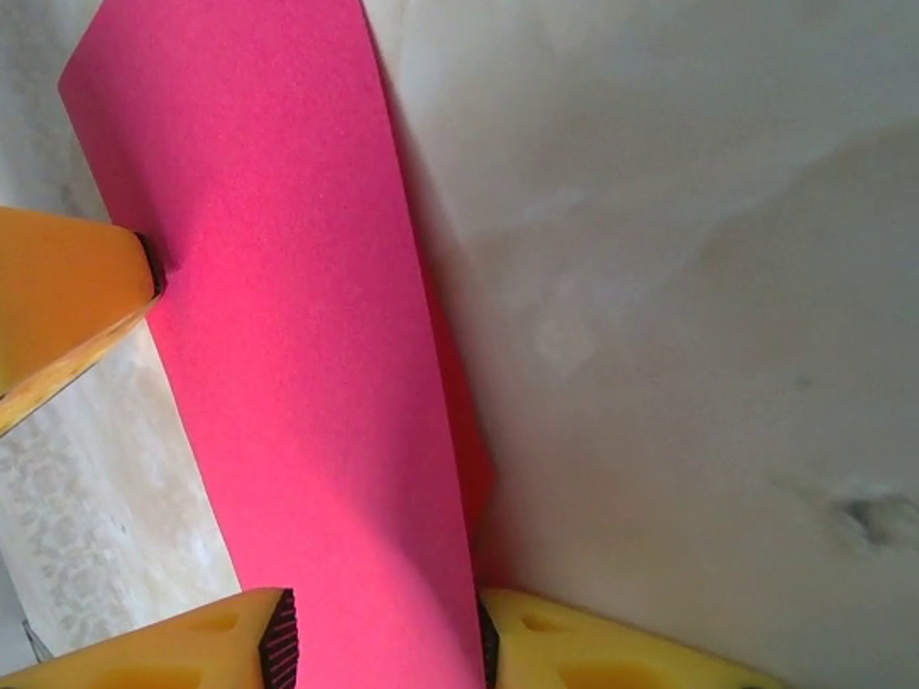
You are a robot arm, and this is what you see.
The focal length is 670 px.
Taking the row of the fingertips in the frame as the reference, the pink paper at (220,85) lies above it.
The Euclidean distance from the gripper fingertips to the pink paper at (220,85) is 8.3 cm.
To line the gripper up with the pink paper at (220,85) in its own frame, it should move 2.5 cm to the left and 6.7 cm up.
